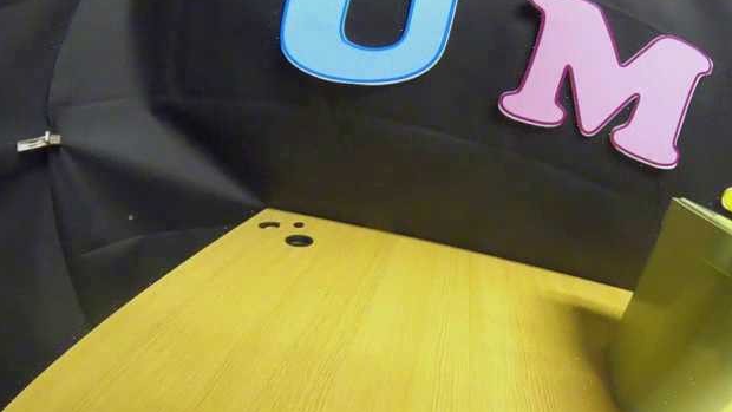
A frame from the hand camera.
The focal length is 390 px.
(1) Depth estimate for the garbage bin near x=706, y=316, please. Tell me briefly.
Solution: Estimated at 27.5 cm.
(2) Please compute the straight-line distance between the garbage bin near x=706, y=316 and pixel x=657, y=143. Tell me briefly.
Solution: Best guess: 40.8 cm.
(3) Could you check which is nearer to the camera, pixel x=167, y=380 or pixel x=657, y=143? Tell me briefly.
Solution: I'd say pixel x=167, y=380.
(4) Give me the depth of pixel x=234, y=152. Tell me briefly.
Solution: Approximately 74.5 cm.
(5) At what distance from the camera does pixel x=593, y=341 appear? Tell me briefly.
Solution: It's roughly 49.3 cm from the lens.
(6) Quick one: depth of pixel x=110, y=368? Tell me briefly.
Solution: I'd say 32.6 cm.
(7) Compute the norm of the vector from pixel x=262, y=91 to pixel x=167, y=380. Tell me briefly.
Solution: About 57.0 cm, straight-line.
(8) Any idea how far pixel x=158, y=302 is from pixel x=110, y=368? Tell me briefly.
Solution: Roughly 14.5 cm.
